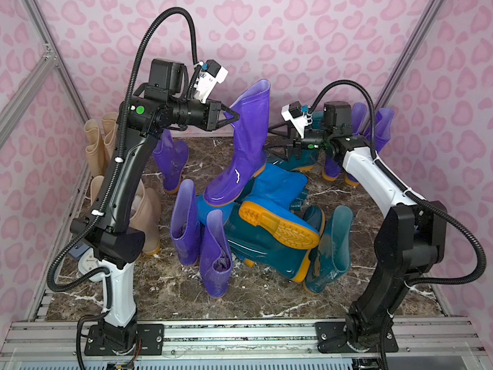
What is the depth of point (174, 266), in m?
0.879
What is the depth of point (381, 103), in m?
1.115
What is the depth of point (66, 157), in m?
1.080
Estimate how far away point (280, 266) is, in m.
0.820
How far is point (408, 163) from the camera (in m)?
1.014
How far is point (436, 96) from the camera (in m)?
0.884
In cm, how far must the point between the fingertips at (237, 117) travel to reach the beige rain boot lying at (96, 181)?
41.5
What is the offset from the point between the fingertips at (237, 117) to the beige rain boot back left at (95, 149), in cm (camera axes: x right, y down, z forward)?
-40.7, 7.0, 16.3
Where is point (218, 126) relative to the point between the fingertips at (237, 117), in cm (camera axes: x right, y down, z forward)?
-4.6, 2.5, -3.8
